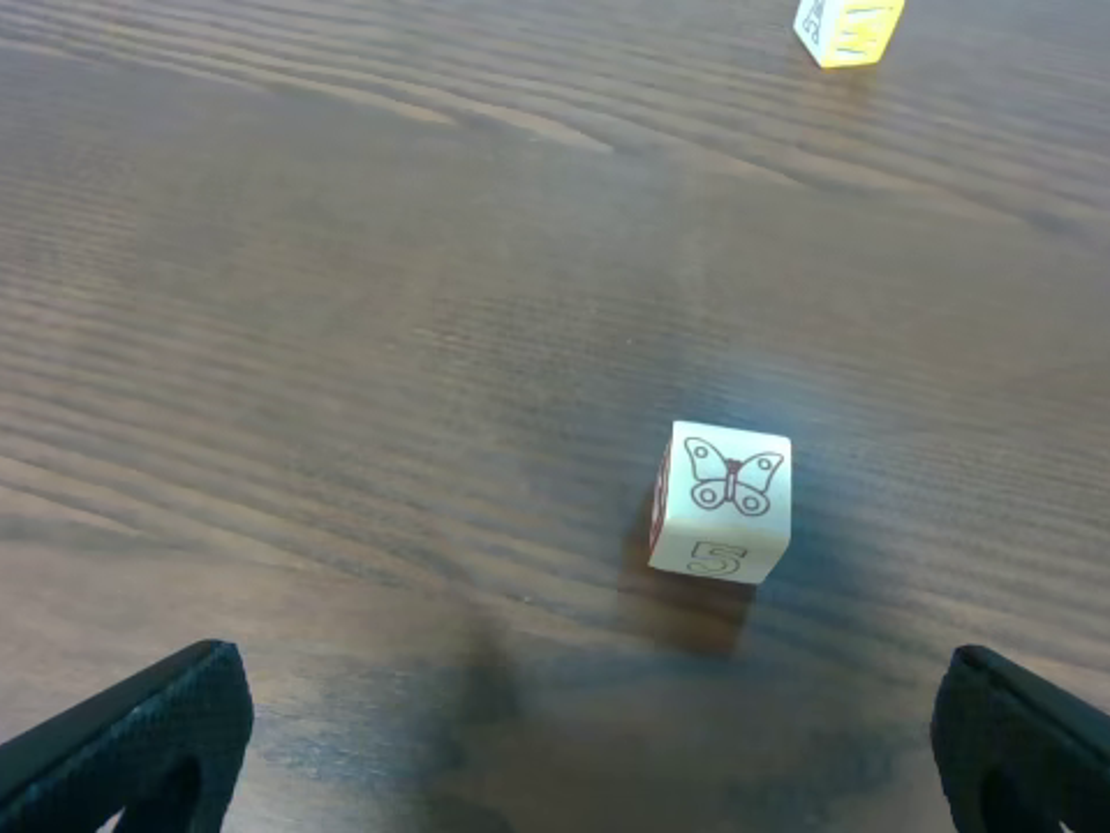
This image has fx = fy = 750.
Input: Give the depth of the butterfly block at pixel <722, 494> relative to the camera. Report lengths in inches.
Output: 7.0 inches from the camera.
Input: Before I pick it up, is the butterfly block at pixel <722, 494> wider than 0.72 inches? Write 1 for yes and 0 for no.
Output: 1
